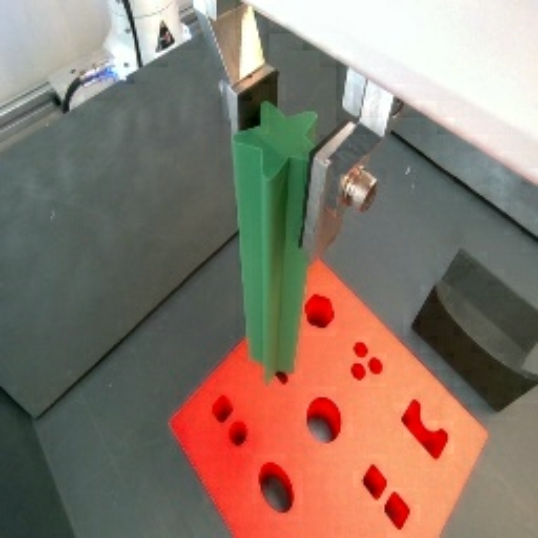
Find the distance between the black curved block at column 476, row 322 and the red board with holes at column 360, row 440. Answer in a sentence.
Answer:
The real-world distance between the black curved block at column 476, row 322 and the red board with holes at column 360, row 440 is approximately 8.7 inches.
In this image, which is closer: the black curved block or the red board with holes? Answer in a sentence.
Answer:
Out of the black curved block and the red board with holes, closest to the camera is the red board with holes.
